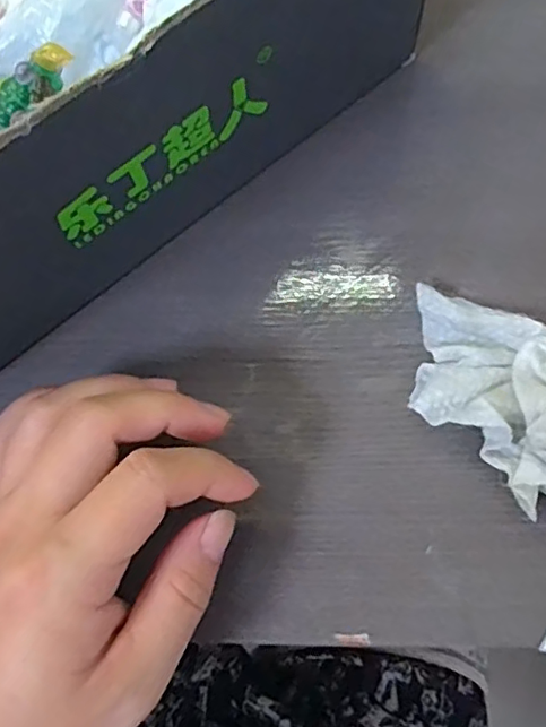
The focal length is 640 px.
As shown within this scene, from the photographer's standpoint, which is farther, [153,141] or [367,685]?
[367,685]

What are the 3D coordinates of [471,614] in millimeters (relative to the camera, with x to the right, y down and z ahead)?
(70, 88, 232)

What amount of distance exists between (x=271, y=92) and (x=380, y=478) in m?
0.157

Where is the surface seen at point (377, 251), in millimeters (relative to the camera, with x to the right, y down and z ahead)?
(45, -49, 273)

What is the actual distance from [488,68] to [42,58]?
205 mm

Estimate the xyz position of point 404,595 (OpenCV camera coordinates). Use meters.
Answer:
(0.047, 0.082, 0.235)

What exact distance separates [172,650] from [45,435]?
77 mm

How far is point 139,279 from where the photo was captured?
283 mm

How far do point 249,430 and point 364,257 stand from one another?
8.8 centimetres

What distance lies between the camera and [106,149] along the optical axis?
0.209m

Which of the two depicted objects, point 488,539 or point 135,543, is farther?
point 488,539

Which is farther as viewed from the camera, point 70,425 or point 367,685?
point 367,685

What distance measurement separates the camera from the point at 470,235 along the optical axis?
0.902ft

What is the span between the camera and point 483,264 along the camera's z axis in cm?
27.1

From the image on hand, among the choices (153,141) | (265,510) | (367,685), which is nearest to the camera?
(153,141)

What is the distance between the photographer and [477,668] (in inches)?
17.68

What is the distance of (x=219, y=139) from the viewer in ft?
0.820

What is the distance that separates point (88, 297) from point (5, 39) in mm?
127

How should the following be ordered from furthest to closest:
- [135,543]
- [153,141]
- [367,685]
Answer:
[367,685]
[153,141]
[135,543]

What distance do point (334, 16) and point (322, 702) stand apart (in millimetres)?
405

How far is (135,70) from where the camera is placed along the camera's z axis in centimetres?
18.7

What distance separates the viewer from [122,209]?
243 millimetres

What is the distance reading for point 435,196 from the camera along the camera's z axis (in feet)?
0.921
